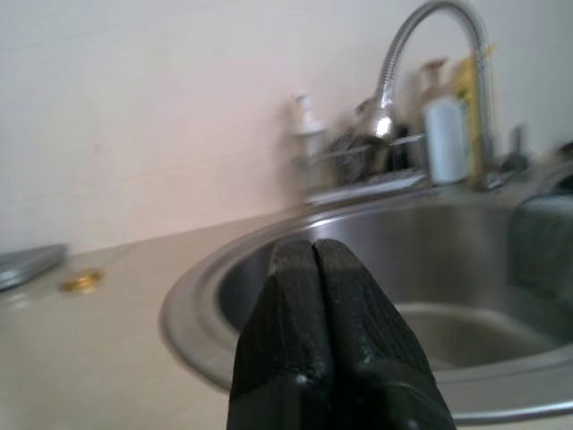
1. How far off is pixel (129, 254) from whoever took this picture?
About 0.567 metres.
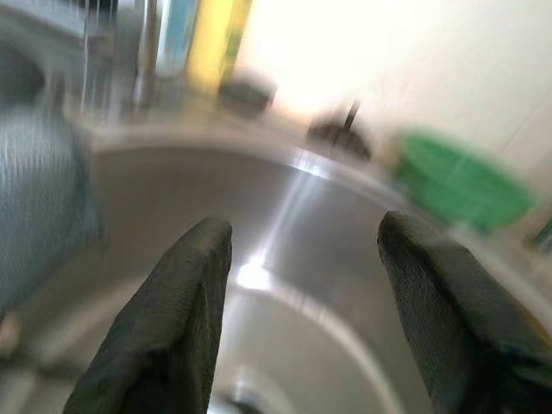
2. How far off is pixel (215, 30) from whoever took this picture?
About 0.355 metres.
